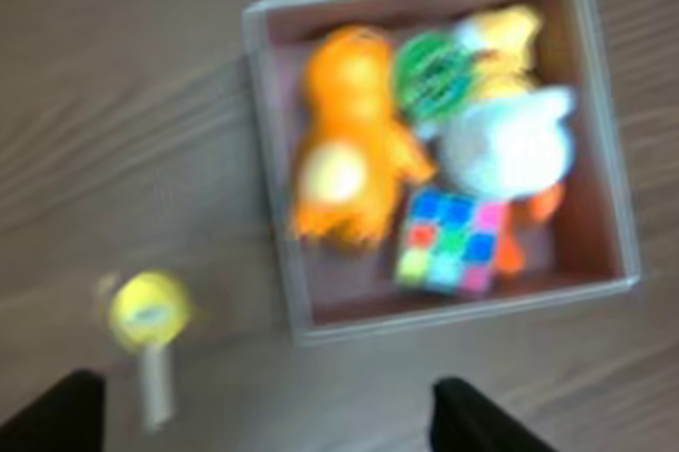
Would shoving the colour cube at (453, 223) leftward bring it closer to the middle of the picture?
yes

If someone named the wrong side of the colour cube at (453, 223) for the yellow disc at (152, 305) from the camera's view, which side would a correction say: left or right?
left

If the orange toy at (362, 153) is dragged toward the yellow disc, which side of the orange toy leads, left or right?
left

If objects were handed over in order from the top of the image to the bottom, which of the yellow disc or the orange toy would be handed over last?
the yellow disc

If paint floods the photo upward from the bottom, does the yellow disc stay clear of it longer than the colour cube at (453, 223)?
no

